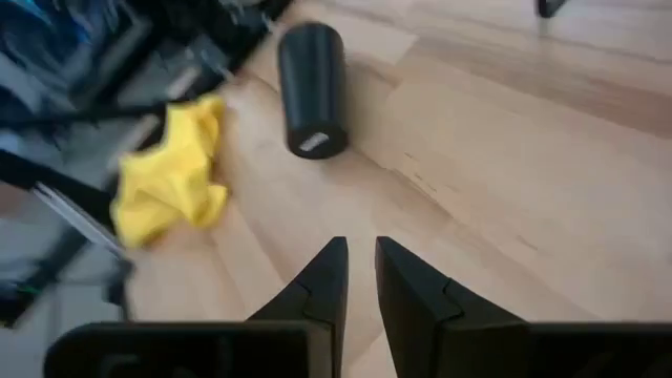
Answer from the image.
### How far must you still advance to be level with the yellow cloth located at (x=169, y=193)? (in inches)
approx. 12.5 inches

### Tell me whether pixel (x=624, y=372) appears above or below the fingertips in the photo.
below

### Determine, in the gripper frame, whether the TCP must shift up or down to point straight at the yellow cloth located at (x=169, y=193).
down

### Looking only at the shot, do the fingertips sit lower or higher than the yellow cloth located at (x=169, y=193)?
lower

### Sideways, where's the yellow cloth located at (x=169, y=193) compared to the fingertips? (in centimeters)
22.5 centimeters left

